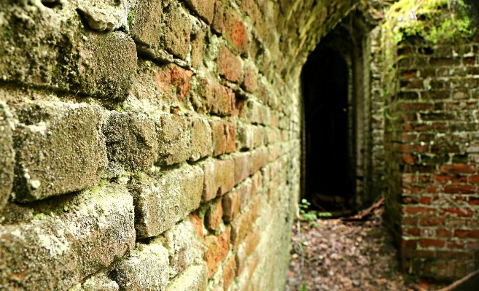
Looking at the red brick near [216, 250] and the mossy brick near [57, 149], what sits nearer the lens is the mossy brick.
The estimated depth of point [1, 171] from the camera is 44 centimetres.
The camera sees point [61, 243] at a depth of 47 centimetres.
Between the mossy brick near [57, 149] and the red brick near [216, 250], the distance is 27 centimetres.
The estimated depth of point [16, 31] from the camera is 45 centimetres.
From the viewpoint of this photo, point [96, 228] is 49 centimetres away.
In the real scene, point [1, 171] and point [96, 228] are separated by 11 centimetres, point to point.
